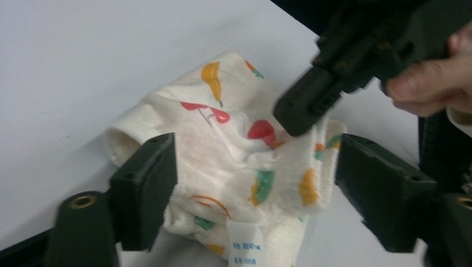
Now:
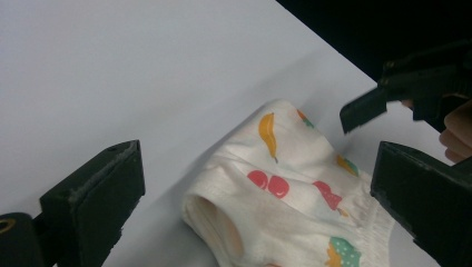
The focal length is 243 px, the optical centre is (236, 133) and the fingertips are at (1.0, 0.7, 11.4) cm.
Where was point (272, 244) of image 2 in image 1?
[195, 174]
